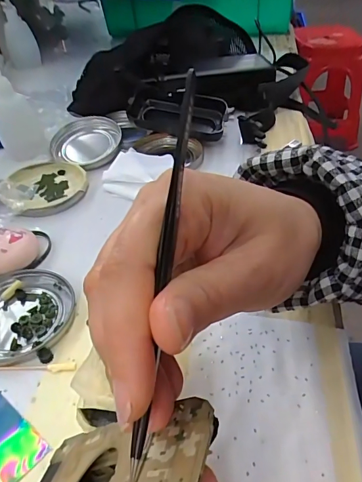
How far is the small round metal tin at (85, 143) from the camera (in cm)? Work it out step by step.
Edges: (50, 143), (120, 143)
True size ≈ 7.8 cm
Size in the image = 120 - 50 = 70 px
Focal length ≈ 390 px
Distance = focal length * true size / size in the image = 390 * 7.8 / 70 = 43.5 cm
